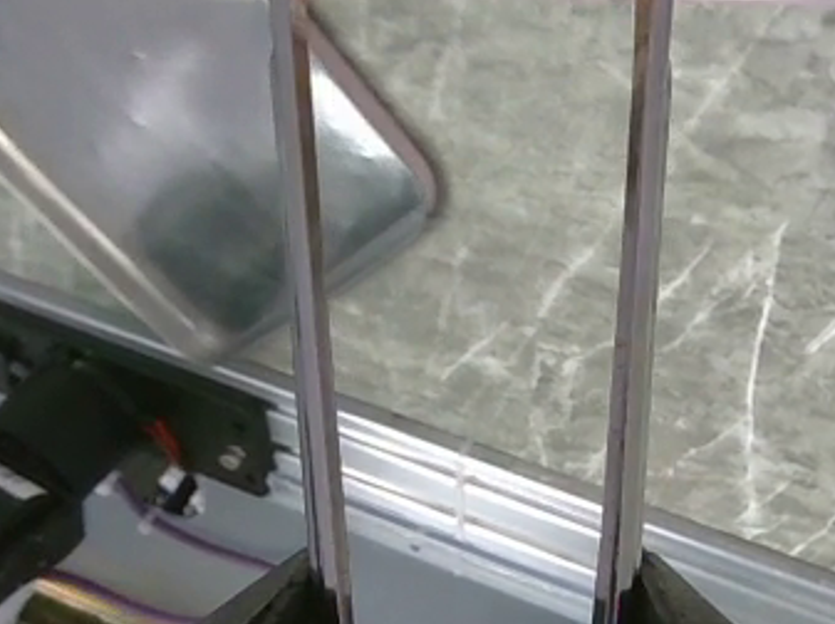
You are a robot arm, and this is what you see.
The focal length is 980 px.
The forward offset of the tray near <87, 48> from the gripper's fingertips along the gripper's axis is 26.5 centimetres.
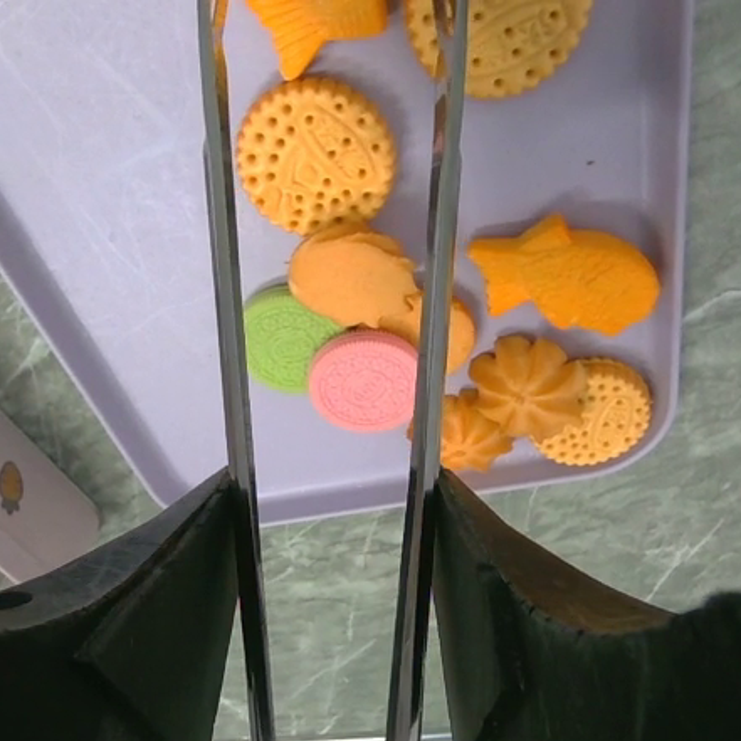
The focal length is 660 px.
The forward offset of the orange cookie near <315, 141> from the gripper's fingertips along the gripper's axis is 9.7 centimetres.
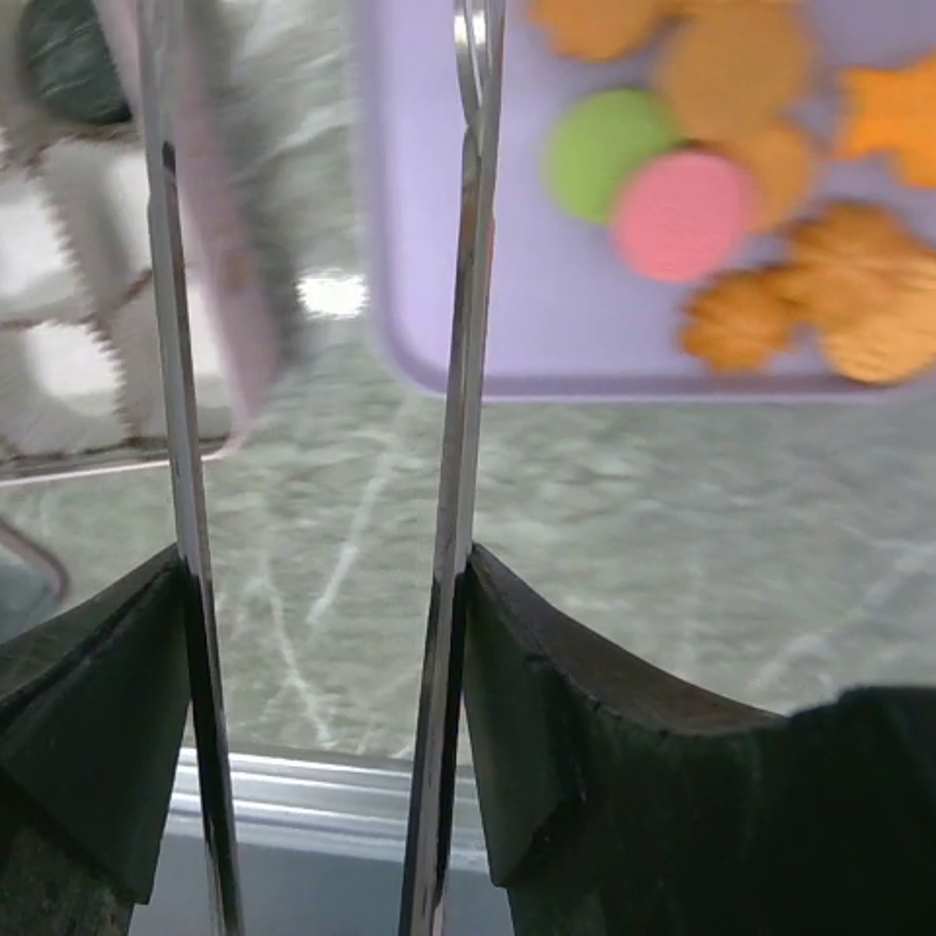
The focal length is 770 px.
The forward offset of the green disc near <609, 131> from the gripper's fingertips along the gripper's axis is 16.7 centimetres.
